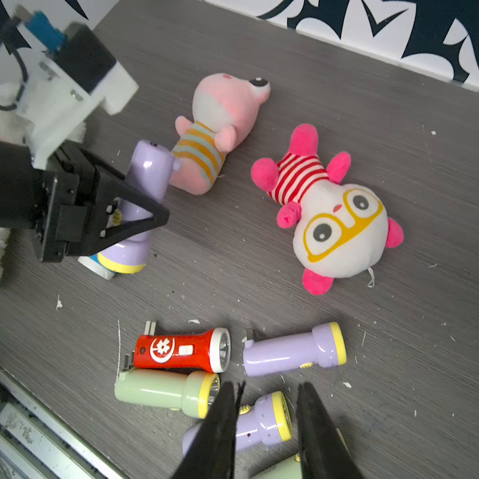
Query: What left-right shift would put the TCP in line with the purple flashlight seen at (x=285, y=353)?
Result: 1.2 centimeters to the right
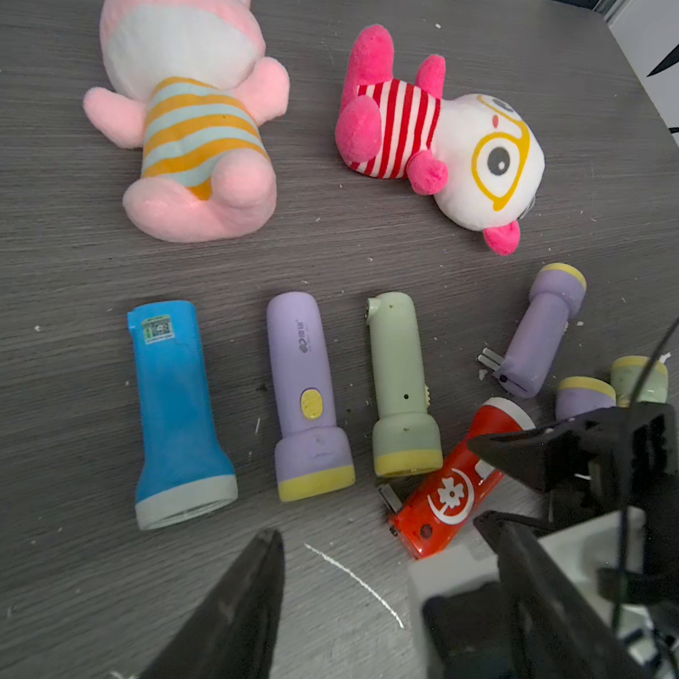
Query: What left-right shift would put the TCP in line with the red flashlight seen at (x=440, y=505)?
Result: 3.4 centimeters to the right
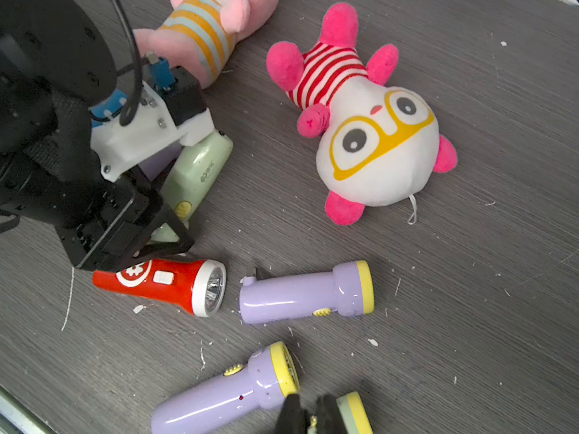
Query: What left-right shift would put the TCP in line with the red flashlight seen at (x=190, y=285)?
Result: 11.3 centimeters to the left
